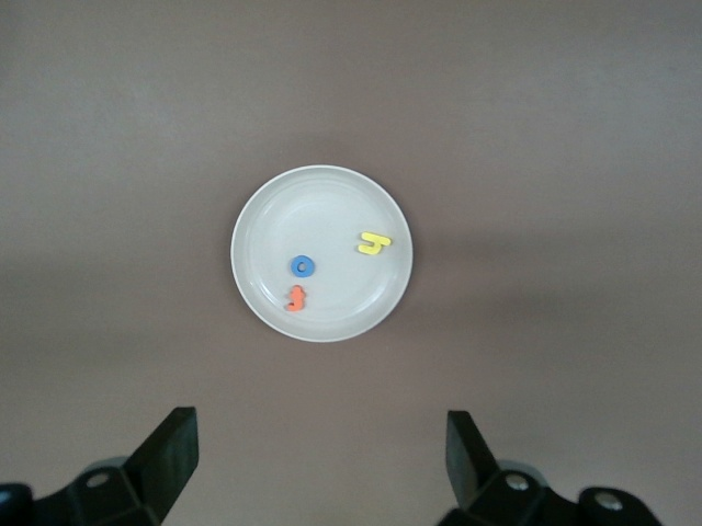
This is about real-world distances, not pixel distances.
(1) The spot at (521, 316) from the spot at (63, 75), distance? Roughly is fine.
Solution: Approx. 574 mm.
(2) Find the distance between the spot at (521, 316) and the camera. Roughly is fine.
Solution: Approx. 515 mm.
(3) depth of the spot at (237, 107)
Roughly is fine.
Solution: Approx. 450 mm.
